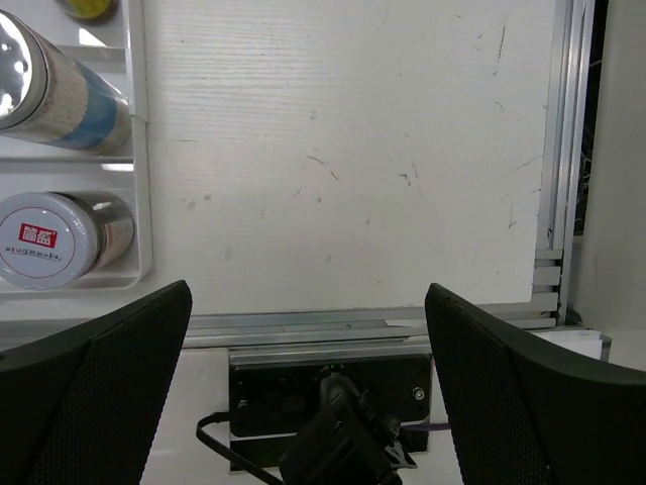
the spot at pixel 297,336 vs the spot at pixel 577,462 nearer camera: the spot at pixel 577,462
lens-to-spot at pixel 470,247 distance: 39.5 centimeters
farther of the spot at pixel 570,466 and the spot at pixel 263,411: the spot at pixel 263,411
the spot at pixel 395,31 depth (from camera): 35.3 centimeters
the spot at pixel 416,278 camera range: 39.0 centimeters
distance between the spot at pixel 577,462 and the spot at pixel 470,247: 34.9 centimeters
